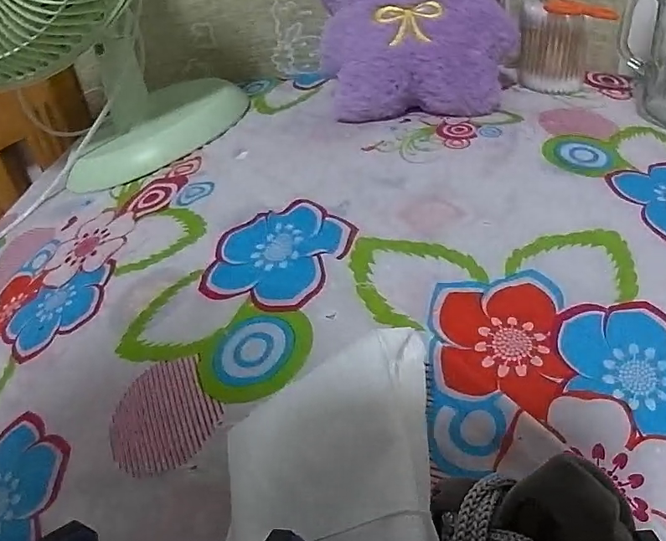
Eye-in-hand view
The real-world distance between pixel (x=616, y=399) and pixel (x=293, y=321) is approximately 13 centimeters.
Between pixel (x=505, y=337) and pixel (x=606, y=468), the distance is 6 centimeters.
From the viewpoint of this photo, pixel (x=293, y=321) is 21 centimeters away.
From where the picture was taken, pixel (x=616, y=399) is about 15 centimeters away.
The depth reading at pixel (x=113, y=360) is 22 centimeters.
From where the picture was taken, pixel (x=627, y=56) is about 35 centimeters away.
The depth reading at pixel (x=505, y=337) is 18 centimeters.
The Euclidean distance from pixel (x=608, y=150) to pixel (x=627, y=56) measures 13 centimeters.
